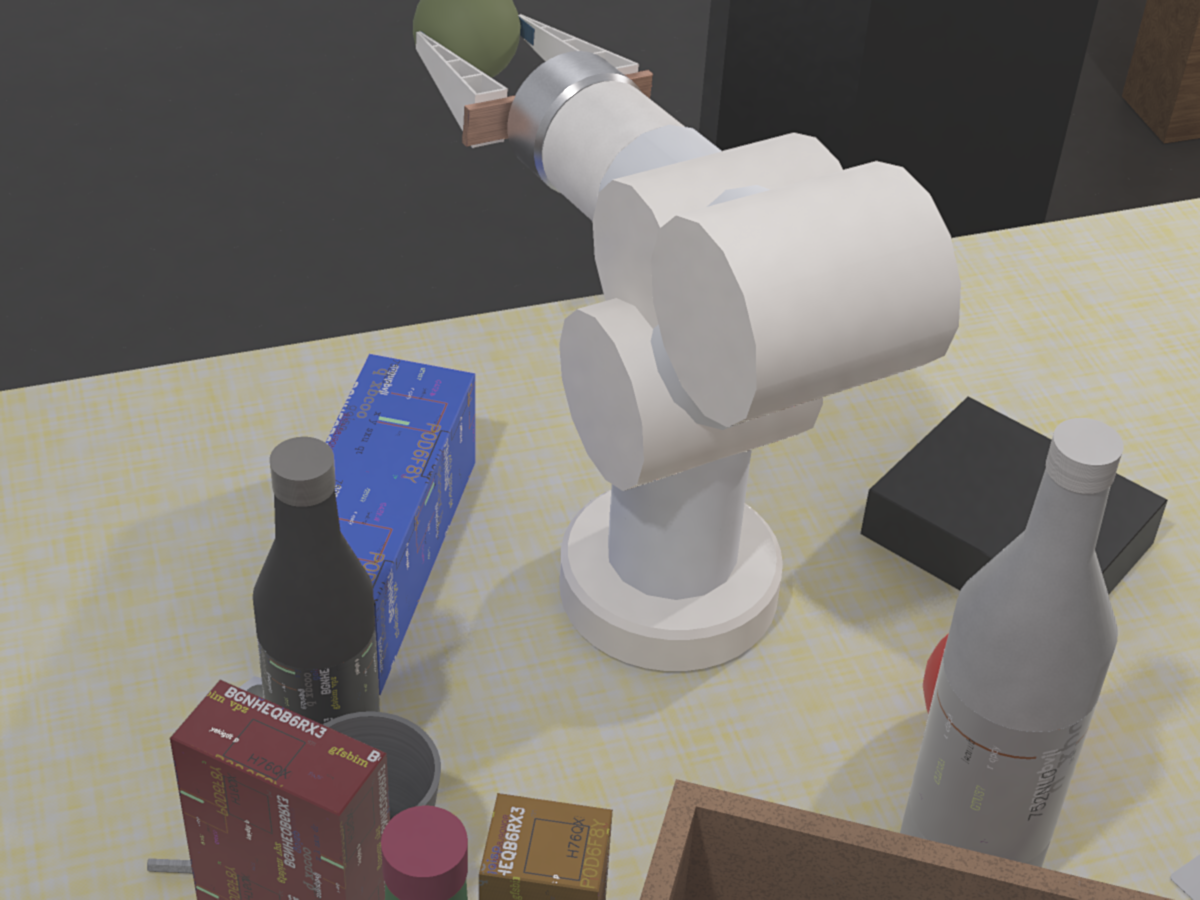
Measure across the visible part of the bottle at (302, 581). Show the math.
Actual size: about 5.6 cm
Endpoints: (254, 586), (368, 575)
Apparent size = sqrt((368 - 254)^2 + (586 - 575)^2) = 115 px
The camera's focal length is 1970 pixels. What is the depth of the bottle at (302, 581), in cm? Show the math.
Distance from the camera = focal length * actual size / apparent size = 1970 * 5.6 / 115 = 95.9 cm
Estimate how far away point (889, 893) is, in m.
0.863
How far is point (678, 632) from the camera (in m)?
1.114
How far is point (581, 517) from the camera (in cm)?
117.6
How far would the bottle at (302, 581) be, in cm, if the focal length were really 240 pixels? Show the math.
Distance from the camera = focal length * actual size / apparent size = 240 * 5.6 / 115 = 11.7 cm
